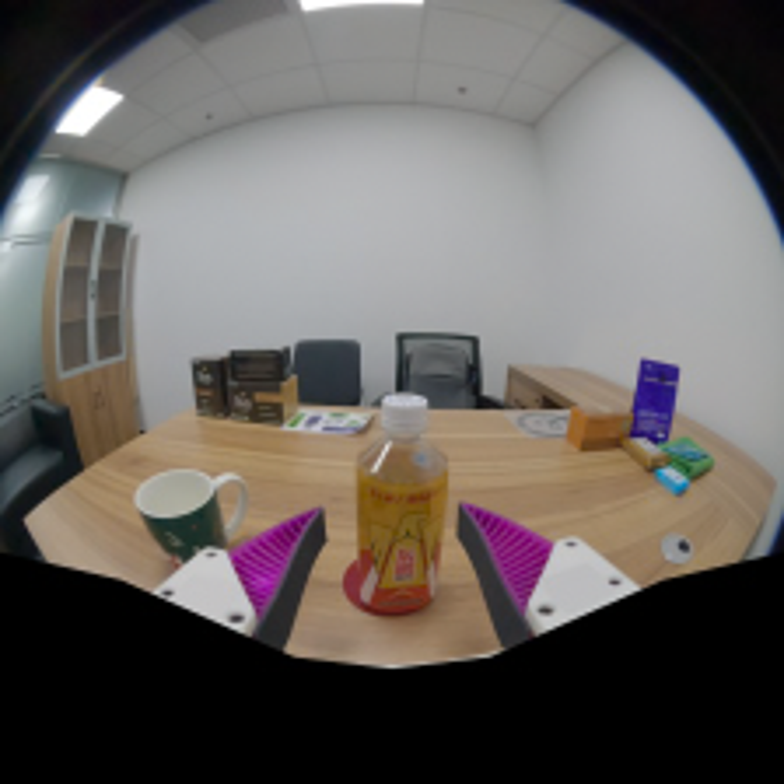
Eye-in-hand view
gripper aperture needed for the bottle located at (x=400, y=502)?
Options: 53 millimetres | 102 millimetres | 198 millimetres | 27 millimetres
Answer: 53 millimetres
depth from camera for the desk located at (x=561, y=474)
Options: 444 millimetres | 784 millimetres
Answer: 444 millimetres
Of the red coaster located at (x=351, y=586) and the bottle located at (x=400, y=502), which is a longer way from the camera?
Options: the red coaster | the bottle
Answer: the red coaster
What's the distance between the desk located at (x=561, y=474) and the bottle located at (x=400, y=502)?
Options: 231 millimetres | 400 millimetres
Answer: 400 millimetres
